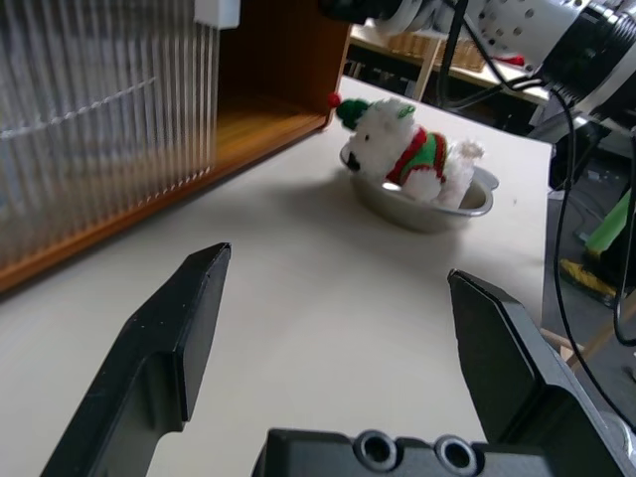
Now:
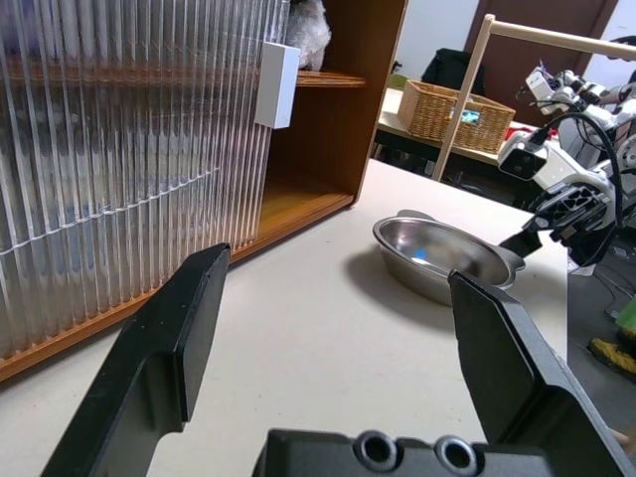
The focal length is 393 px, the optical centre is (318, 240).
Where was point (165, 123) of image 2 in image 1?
[70, 16]
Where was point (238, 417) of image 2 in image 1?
hidden
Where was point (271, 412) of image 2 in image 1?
[229, 359]
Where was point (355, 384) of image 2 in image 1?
[322, 323]
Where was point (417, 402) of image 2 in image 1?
[389, 340]
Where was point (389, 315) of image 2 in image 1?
[361, 247]
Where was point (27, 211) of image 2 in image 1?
out of view
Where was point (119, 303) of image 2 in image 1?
[48, 245]
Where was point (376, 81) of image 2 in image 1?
out of view
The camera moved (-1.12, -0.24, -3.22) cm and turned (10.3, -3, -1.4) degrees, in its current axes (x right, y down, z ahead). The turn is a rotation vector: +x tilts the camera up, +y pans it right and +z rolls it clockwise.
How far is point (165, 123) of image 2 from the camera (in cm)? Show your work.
In image 1: (70, 16)
Lens distortion: small
Without the rotation = (70, 16) rotated by (-10.3, 3, 1.4) degrees = (120, 102)
Parallax in x = 120 - 165 = -45 px
Pixels from centre = 120 - 318 = -198 px
Depth = (focal length * move right - pixels from centre * move ahead) / parallax = (393 * (-1.12) - (-198) * (-3.22)) / (-45) = (-440.16 - 637.56) / (-45) = -1077.72 / (-45) = 23.9 cm
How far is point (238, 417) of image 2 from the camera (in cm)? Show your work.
In image 1: hidden, so can't triangulate
Depth by eye ~ 21.8 cm
